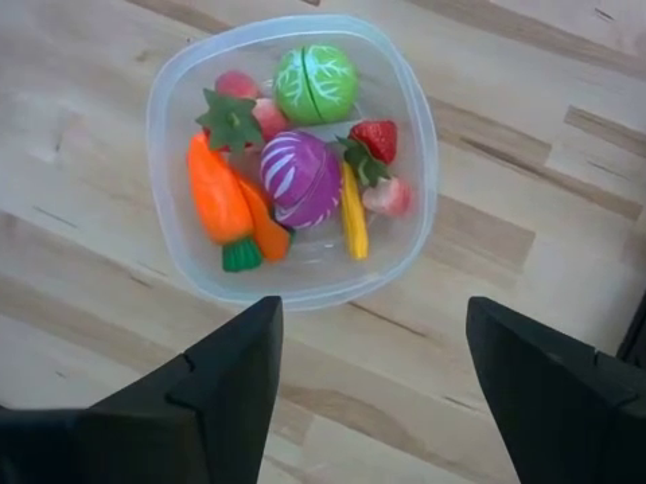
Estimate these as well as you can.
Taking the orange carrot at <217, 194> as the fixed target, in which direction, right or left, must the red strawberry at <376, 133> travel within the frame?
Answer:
left
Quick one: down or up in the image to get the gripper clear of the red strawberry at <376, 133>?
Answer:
down
